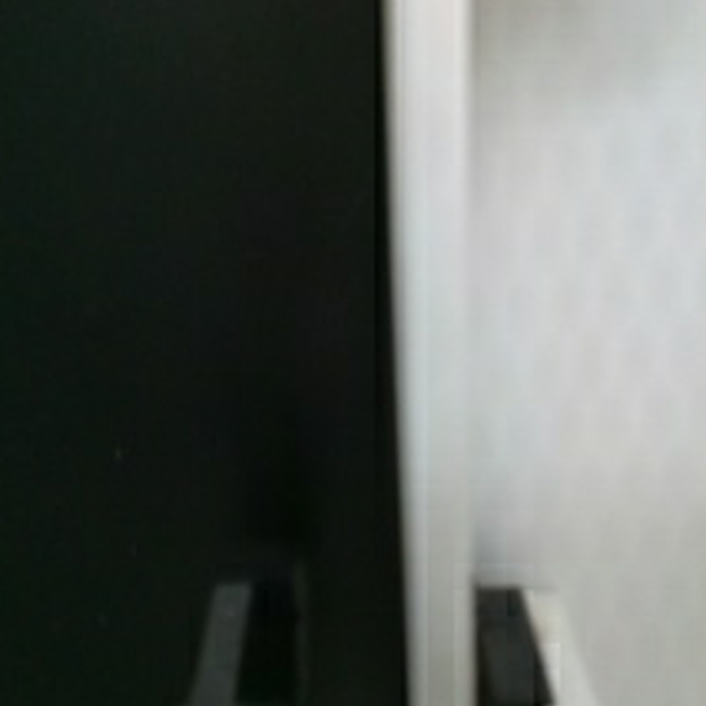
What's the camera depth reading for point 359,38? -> 7.8 cm
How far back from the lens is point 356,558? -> 9.0 cm
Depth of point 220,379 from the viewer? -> 8.5 cm
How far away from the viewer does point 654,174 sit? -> 8.1 cm
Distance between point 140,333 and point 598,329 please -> 7.4 cm
